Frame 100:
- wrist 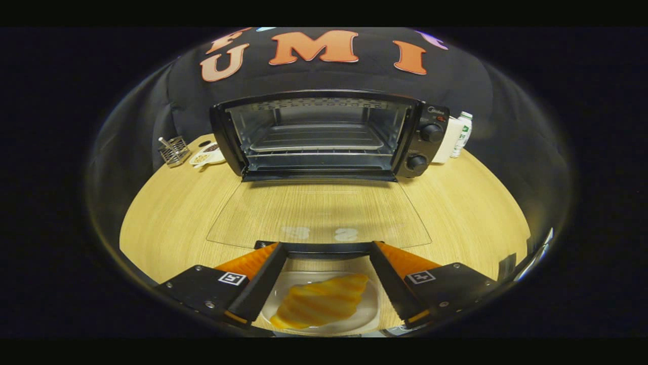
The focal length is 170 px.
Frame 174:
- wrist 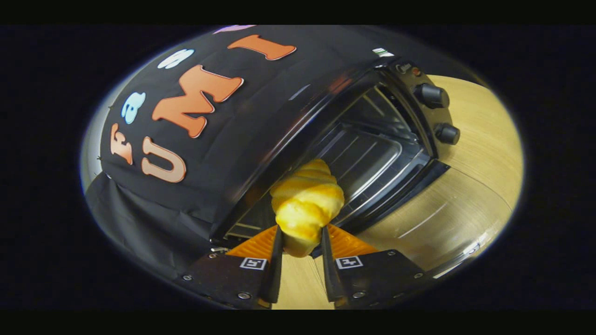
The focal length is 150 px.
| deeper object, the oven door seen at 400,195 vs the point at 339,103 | the oven door seen at 400,195 |
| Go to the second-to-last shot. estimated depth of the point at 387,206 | 28.2 cm |
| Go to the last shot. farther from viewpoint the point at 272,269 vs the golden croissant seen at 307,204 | the golden croissant seen at 307,204 |
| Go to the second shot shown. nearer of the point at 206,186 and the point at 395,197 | the point at 395,197 |
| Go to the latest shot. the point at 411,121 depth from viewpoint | 12.6 cm |
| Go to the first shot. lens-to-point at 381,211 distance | 27.2 cm |
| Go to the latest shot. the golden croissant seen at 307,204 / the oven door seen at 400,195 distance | 14.6 cm |
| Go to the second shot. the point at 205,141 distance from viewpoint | 63.7 cm |
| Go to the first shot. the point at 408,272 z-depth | 8.8 cm |
